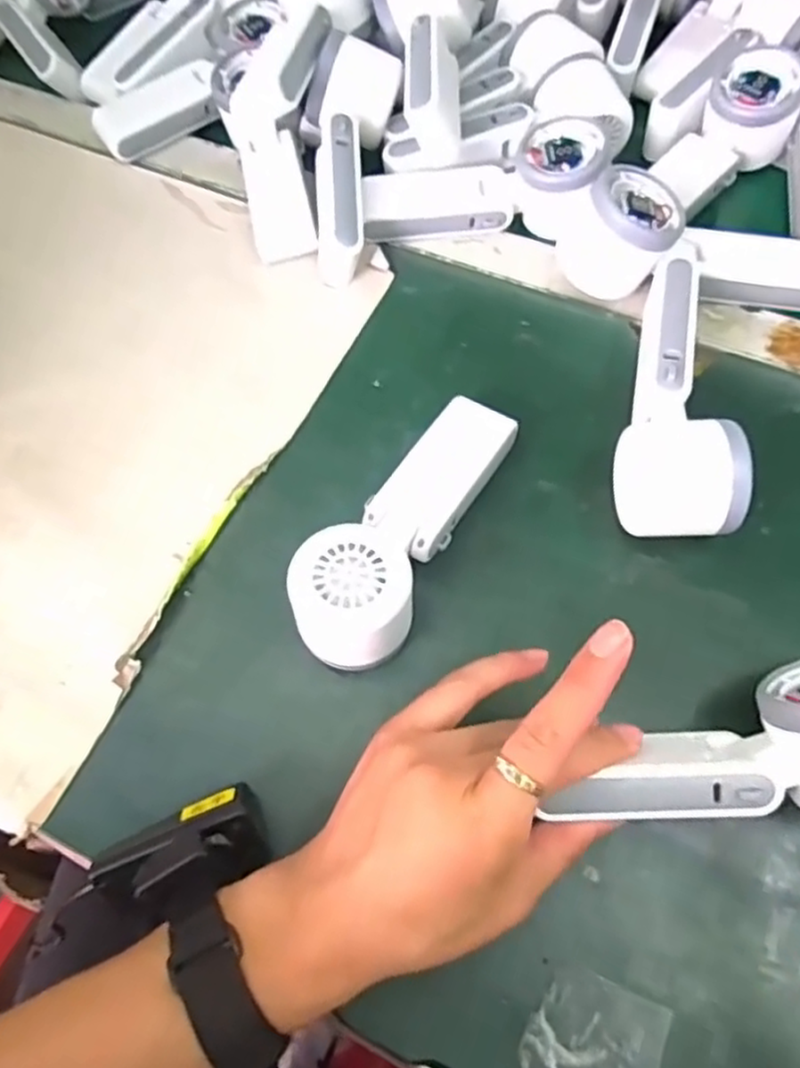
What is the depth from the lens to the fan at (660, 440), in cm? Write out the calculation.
Opposite edges: (689, 248), (689, 534)
True span across the line of sight ≈ 15.5 cm
Apparent span = 534 - 248 = 286 px
Focal length ≈ 710 px
Distance from the camera = focal length · true span / apparent span = 710 · 15.5 / 286 = 38.5 cm
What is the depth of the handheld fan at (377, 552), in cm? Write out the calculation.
Opposite edges: (465, 397), (320, 661)
True span across the line of sight ≈ 15.7 cm
Apparent span = √((465 - 320)² + (661 - 397)²) = 301 px
Distance from the camera = focal length · true span / apparent span = 710 · 15.7 / 301 = 37.0 cm
